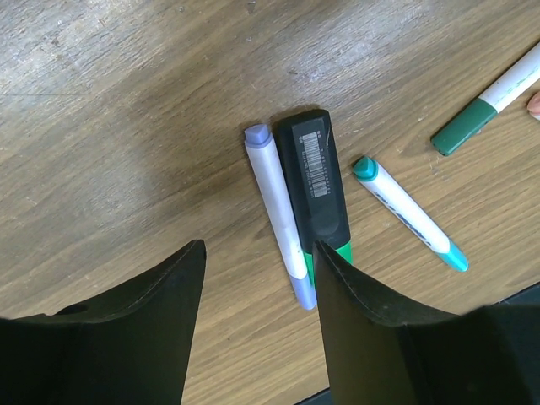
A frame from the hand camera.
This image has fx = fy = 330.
How broad is the white marker at (263, 155) in cm? Write numbers in words. Answer: one centimetre
Estimate depth: the white marker at (263, 155). Report lengths in cm. Write numbers in words. Answer: fifteen centimetres
